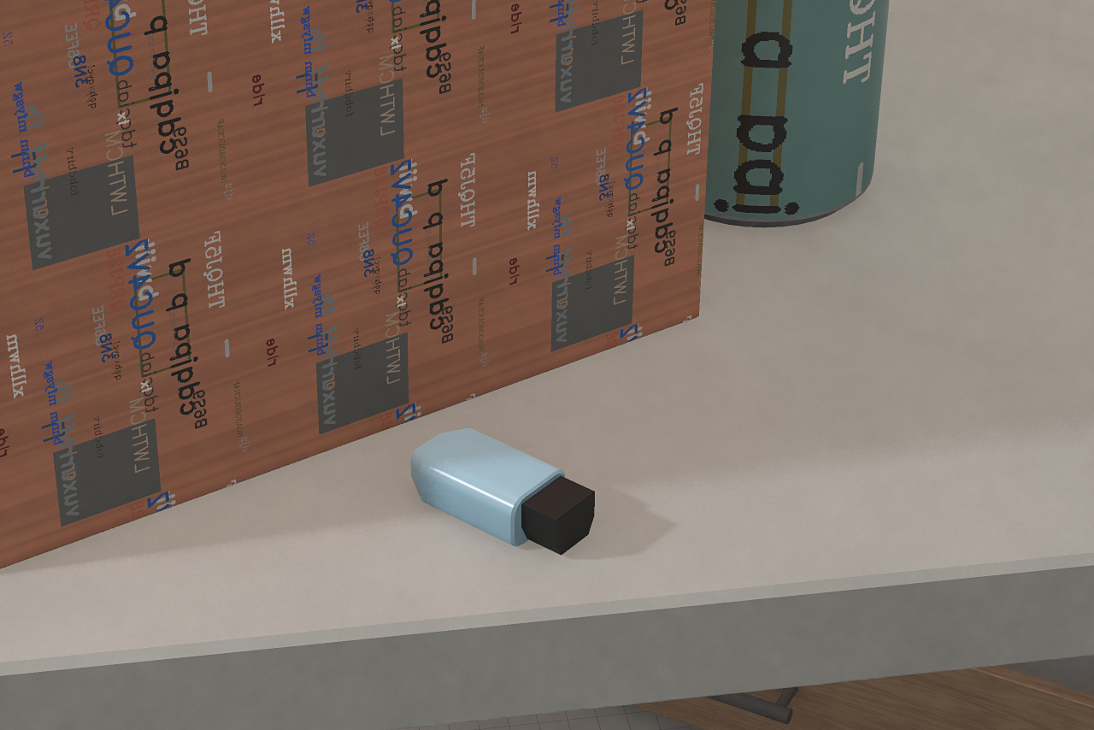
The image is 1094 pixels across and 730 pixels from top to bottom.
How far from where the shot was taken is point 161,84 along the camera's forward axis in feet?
1.735

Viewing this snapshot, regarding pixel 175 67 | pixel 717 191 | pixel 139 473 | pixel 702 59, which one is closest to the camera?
pixel 175 67

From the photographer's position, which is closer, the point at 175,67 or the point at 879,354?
the point at 175,67

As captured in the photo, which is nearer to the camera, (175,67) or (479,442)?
(175,67)

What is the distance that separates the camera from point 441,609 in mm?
554

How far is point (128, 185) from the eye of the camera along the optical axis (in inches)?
21.09

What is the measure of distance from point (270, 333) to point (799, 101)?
6.79 inches

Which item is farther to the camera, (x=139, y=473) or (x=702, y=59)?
(x=702, y=59)

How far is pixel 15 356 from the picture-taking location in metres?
0.539

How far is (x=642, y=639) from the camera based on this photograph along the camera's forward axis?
1.844 feet

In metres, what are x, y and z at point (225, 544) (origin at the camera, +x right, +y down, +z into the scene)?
(-0.072, 0.040, 0.573)

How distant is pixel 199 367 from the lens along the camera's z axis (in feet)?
1.867

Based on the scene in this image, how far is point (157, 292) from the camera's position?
55.3 centimetres

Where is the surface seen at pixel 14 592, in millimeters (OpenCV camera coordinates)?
(-116, 50, 557)

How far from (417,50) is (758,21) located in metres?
0.129

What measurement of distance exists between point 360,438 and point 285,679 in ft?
0.252

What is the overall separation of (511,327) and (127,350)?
10.4cm

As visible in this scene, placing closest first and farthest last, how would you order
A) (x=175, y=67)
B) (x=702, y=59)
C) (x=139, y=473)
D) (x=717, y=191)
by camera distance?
(x=175, y=67), (x=139, y=473), (x=702, y=59), (x=717, y=191)

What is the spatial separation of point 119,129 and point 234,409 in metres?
0.081

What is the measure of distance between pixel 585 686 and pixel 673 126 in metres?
0.141

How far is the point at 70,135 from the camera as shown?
52.2cm

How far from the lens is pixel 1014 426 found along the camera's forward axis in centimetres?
61.7

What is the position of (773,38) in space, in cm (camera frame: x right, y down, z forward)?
(5.9, -8.4, 66.2)
